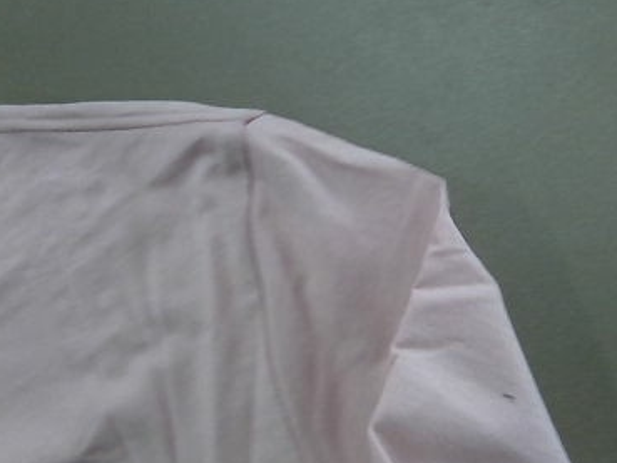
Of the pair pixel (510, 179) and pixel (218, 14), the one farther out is pixel (218, 14).
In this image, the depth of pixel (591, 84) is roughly 0.232 metres.
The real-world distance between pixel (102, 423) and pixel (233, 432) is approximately 0.044 metres.
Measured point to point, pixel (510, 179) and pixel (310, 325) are 0.075 metres apart.
